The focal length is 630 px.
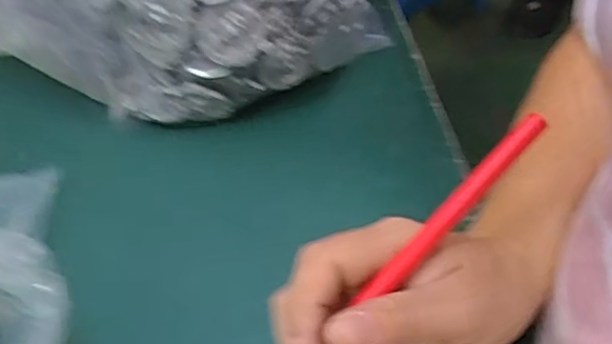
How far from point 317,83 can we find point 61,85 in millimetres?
184

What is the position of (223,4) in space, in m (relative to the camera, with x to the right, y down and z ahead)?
(-0.048, -0.096, 0.369)

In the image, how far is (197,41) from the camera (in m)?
0.378

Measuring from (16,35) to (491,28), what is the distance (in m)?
1.376

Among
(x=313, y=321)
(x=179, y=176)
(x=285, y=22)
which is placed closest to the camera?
(x=313, y=321)

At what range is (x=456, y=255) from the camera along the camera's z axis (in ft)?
0.833

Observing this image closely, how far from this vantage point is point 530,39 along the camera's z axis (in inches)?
53.30

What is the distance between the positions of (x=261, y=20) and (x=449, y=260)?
20.2cm

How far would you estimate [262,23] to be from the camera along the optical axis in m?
0.384

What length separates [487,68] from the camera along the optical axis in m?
1.317

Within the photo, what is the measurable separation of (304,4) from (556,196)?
195 mm

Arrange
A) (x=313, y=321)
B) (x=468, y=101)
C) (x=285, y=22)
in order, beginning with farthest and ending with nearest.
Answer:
(x=468, y=101)
(x=285, y=22)
(x=313, y=321)

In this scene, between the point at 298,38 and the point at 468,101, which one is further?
the point at 468,101

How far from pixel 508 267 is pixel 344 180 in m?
0.167

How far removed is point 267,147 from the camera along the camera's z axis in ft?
1.411

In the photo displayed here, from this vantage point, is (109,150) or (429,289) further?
(109,150)

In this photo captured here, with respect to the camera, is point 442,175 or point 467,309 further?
point 442,175

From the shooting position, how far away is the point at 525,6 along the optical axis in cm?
138.6

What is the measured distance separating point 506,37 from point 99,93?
1096 mm

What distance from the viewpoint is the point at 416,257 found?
24.4cm

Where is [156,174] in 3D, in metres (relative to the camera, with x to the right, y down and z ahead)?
(-0.103, 0.002, 0.432)

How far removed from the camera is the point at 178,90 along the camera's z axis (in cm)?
41.6

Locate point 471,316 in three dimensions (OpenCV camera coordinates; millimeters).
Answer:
(63, 55, 236)
